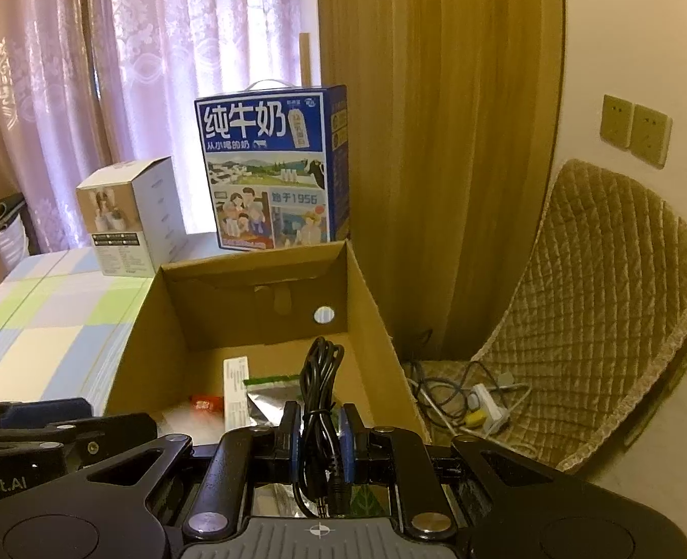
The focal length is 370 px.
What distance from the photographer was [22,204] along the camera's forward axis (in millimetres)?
1229

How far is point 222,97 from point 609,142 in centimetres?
65.8

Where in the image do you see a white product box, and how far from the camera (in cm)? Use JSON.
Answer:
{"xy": [132, 218], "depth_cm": 53.5}

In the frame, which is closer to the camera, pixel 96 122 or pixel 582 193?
pixel 582 193

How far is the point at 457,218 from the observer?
77.8cm

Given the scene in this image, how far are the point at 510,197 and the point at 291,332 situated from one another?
1.914 feet

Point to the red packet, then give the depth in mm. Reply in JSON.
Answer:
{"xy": [206, 401], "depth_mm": 349}

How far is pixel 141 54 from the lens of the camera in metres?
1.137

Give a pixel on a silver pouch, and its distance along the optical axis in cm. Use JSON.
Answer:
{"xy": [268, 399], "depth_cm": 29.0}

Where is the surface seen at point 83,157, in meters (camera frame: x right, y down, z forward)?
(-1.057, -0.541, 1.258)

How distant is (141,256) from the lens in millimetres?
575

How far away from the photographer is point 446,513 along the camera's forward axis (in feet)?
0.183

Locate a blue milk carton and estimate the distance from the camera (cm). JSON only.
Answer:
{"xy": [277, 171], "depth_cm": 55.5}

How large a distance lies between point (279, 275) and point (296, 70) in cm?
118.7

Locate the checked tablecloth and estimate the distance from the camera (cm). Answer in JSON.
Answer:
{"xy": [41, 334], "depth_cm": 47.1}

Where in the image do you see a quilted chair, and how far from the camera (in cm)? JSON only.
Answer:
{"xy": [614, 305], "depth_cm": 49.4}

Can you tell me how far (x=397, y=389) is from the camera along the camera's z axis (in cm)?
25.4

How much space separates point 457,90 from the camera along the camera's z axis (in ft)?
2.075

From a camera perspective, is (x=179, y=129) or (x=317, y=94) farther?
(x=179, y=129)

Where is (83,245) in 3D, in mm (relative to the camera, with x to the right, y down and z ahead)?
(-1158, -186, 1425)

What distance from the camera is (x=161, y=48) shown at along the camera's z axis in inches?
45.64

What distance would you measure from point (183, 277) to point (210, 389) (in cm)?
12.7

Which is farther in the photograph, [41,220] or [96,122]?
[41,220]
